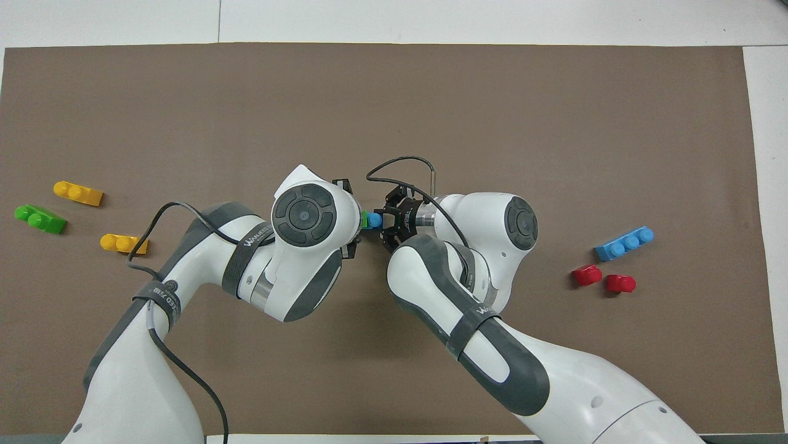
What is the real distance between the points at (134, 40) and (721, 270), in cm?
131.5
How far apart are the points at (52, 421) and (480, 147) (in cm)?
99.9
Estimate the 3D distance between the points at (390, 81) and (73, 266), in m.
0.747
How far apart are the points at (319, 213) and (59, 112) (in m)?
0.790
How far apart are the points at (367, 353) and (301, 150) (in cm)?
43.2
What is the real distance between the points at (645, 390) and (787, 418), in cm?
70.9
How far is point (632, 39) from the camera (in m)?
0.902
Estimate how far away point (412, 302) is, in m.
0.507
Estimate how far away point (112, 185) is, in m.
0.871
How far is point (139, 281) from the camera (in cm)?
84.3
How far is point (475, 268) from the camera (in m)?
0.538
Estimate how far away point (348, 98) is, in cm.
88.9
